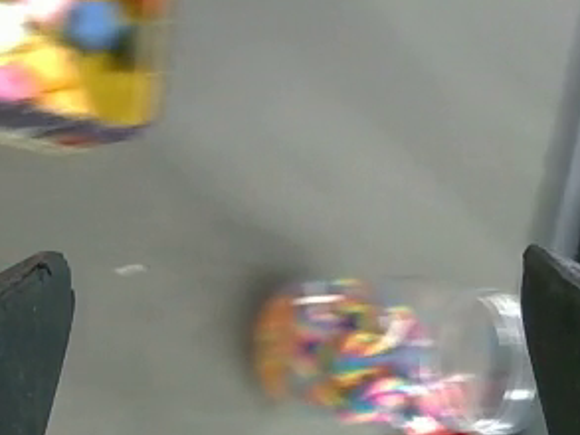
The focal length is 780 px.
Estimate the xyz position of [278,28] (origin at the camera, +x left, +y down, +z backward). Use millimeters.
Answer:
(7, -107, -433)

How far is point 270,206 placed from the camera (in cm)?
42.0

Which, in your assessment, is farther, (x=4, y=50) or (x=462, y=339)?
(x=462, y=339)

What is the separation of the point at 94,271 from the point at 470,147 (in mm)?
309

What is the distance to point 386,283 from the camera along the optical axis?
376 millimetres

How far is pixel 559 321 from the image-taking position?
0.128m

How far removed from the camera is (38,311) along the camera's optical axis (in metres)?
0.132

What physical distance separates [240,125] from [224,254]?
6.9 centimetres

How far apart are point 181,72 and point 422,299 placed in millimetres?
162

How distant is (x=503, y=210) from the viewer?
0.579 meters

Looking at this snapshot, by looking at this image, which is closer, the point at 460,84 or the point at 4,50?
the point at 4,50

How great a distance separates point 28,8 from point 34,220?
0.290 feet

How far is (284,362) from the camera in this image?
0.381 m

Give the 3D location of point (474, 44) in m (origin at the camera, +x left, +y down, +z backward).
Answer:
(-0.137, -0.129, -0.567)

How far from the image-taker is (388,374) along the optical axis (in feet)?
1.116

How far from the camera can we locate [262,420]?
407 millimetres

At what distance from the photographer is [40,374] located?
13.4 centimetres

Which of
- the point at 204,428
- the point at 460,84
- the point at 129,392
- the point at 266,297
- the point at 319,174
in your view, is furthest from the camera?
the point at 460,84

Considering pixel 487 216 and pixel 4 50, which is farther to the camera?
pixel 487 216

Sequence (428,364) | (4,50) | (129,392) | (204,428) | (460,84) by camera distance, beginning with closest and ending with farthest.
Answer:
(4,50)
(428,364)
(129,392)
(204,428)
(460,84)

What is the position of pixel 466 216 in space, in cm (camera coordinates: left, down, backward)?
(-12.3, -0.1, -54.4)

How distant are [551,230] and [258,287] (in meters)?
0.312

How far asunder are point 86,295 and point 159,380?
0.182 ft
